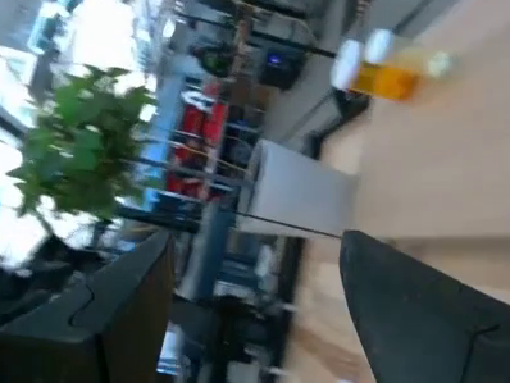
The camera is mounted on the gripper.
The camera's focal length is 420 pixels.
Determine the axial distance between the fingertips and the white cap @ x=349, y=55. [mm] Format: JSON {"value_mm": 310}
What lateral offset separates the white cap @ x=349, y=55 from the gripper's fingertips? [mm] Format: JSON Count right as positive. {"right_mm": 108}
Identify whether the end effector should move up or down in the wrist image to point at the white cap @ x=349, y=55. Format: JSON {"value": "up"}
